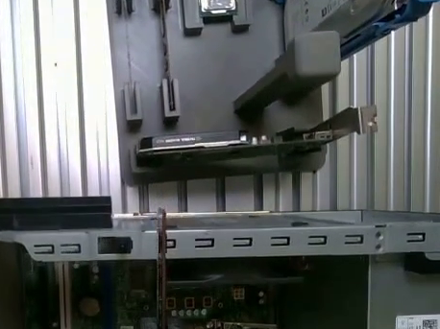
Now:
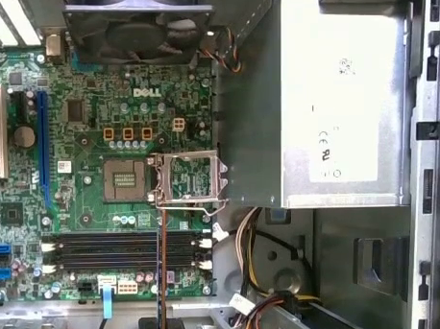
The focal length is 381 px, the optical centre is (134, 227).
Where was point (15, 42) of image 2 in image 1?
hidden
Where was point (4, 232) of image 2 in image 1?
out of view
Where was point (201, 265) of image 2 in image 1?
out of view
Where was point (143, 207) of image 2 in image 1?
out of view
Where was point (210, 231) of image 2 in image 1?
out of view
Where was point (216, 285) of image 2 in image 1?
out of view
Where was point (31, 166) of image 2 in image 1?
out of view
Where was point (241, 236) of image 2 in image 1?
out of view
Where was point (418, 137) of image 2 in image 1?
out of view
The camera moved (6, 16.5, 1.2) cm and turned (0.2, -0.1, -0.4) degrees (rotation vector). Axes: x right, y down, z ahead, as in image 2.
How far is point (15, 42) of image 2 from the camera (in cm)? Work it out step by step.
Match in image 1: hidden, so can't triangulate
Estimated depth ≈ 34.8 cm
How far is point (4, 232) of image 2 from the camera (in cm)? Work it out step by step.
Match in image 1: out of view, so can't triangulate
Estimated depth ≈ 37.0 cm
